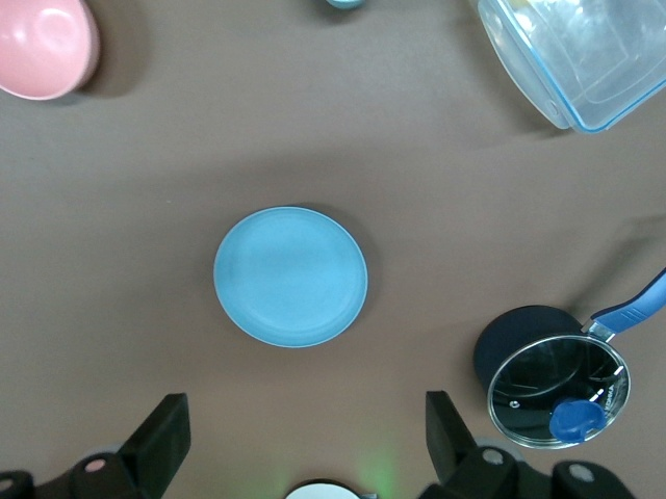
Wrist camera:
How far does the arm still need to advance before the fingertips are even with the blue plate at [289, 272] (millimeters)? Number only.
379

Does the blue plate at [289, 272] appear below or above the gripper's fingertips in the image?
Above.

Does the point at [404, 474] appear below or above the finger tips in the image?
Below.

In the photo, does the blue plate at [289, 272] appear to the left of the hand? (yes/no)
Yes.

